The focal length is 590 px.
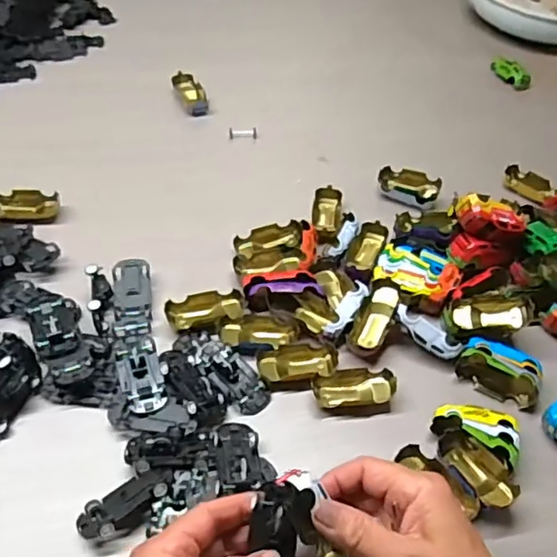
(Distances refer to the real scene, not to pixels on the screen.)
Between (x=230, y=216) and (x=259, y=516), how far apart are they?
0.339 metres

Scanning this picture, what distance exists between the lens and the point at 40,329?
1.496ft

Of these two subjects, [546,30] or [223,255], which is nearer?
[223,255]

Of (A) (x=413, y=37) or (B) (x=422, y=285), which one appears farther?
(A) (x=413, y=37)

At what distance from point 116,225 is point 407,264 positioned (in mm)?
282

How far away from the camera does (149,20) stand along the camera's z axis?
82.9cm

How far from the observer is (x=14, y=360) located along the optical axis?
43.4 centimetres

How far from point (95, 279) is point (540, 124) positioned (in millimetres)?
570

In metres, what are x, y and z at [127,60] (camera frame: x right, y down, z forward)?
(-0.183, -0.265, 0.762)

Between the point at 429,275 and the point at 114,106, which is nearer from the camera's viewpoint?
the point at 429,275

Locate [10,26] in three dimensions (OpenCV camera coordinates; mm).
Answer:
(-324, -304, 772)

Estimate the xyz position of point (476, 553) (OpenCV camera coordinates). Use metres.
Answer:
(0.104, 0.145, 0.291)

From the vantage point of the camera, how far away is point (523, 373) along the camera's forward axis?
440 millimetres

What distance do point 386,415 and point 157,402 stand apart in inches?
6.81

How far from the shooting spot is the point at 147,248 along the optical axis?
0.564 metres

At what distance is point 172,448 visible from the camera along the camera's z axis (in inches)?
15.97

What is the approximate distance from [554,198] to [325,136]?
0.865 feet

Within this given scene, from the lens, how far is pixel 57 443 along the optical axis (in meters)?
0.423

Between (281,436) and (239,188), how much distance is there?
12.00 inches

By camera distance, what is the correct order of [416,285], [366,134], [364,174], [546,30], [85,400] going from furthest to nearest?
[546,30] → [366,134] → [364,174] → [416,285] → [85,400]

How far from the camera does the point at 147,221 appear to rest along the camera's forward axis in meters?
0.599

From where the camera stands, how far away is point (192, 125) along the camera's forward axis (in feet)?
2.294

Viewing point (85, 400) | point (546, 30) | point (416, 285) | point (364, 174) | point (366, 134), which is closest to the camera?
point (85, 400)
